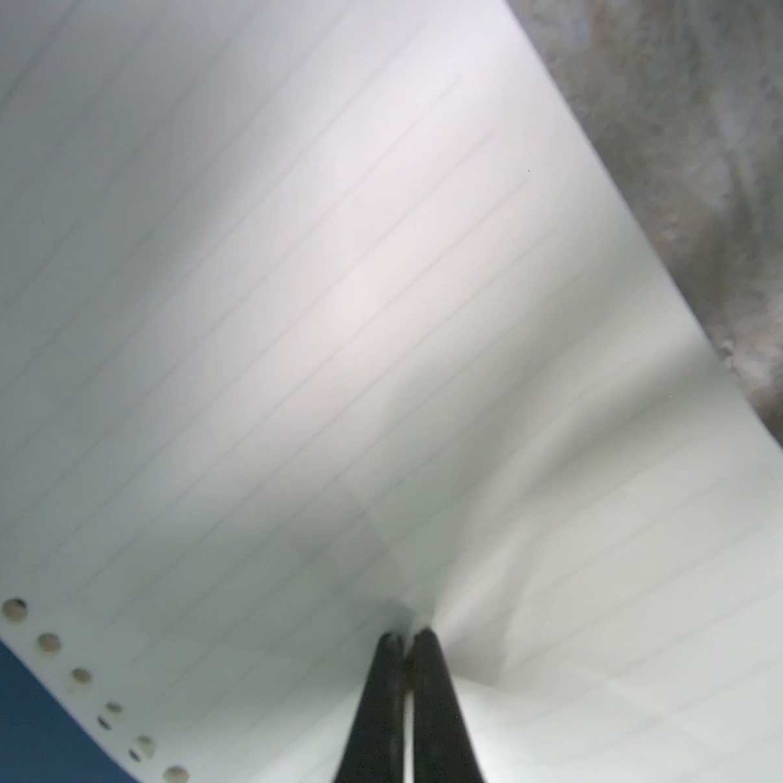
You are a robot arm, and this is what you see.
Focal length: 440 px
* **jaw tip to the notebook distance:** 0.064 m
